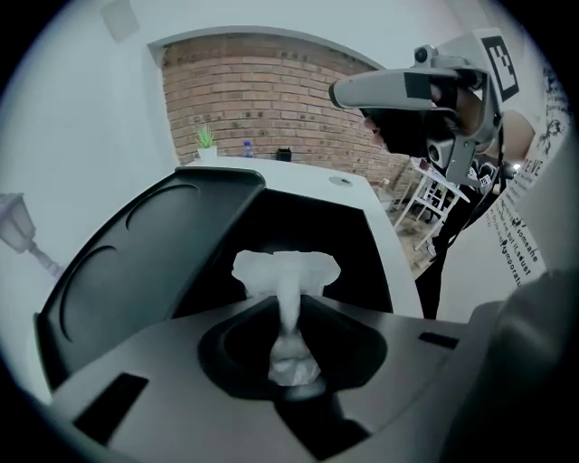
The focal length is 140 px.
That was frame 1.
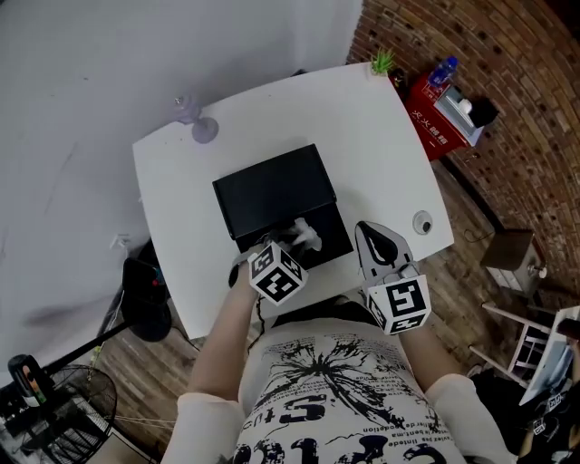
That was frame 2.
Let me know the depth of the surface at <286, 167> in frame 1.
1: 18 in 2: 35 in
1
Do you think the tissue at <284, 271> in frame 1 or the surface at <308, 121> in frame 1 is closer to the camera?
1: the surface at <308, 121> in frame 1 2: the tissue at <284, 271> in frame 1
2
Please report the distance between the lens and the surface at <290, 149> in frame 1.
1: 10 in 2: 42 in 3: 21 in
2
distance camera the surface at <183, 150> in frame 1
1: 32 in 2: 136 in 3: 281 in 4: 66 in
1
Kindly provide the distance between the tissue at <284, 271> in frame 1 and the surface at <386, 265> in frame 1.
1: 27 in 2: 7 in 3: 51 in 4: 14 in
2
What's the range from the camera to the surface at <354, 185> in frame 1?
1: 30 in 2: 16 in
2
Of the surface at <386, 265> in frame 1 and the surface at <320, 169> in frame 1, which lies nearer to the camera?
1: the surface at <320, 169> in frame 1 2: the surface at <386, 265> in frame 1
2
